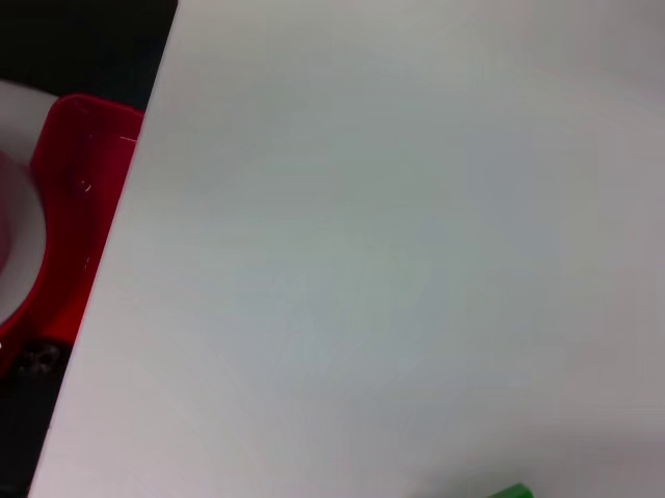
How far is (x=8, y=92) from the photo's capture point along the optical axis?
0.66 m

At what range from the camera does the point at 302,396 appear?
20.0 centimetres

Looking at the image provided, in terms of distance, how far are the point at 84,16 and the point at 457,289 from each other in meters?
0.75

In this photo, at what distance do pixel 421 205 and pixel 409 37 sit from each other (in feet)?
0.20

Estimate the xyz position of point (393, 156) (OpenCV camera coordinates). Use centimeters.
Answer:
(1.8, -3.2, 21.3)

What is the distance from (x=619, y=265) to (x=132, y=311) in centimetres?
15.9

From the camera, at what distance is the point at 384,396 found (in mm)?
200

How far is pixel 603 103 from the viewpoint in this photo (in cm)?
21.7

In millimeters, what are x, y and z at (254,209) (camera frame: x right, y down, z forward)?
(-28, -14, 209)

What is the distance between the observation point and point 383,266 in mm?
207

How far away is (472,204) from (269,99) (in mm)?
77

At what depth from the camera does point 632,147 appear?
215mm

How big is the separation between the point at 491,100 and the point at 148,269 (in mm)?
129

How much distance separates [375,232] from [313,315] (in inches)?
1.35

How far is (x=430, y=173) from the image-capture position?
21.2 centimetres

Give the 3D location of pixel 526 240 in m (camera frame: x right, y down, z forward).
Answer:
(0.062, -0.004, 0.210)

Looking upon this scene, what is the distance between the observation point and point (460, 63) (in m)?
0.22

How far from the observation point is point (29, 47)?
0.78 metres
